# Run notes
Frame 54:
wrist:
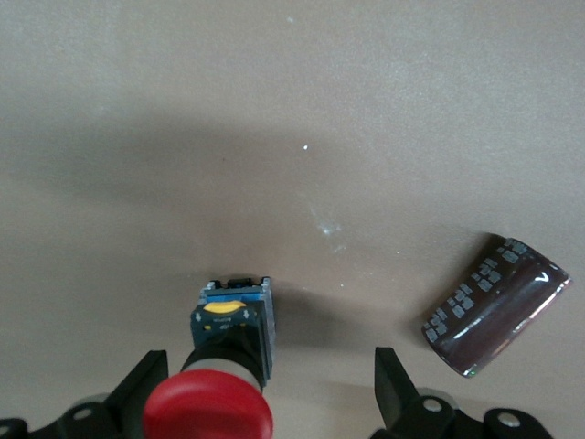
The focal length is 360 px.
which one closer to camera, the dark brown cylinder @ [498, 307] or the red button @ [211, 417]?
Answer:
the red button
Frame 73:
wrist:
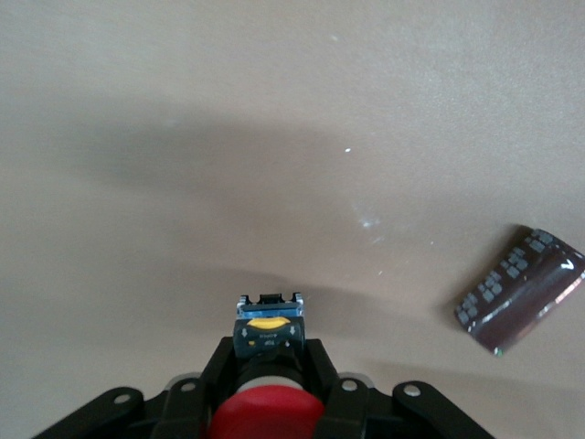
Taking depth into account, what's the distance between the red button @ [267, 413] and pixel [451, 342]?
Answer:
5.5in
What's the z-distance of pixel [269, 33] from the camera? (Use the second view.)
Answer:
6.3in
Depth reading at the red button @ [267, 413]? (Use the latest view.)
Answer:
4.1in
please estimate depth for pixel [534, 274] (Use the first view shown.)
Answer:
5.7in
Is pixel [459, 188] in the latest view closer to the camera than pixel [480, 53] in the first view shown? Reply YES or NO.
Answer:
NO
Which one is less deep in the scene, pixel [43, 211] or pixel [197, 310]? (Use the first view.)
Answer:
pixel [197, 310]
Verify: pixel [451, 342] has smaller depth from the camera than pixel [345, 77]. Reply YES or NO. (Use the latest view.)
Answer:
NO
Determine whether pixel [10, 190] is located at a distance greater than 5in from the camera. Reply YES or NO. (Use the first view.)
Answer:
YES
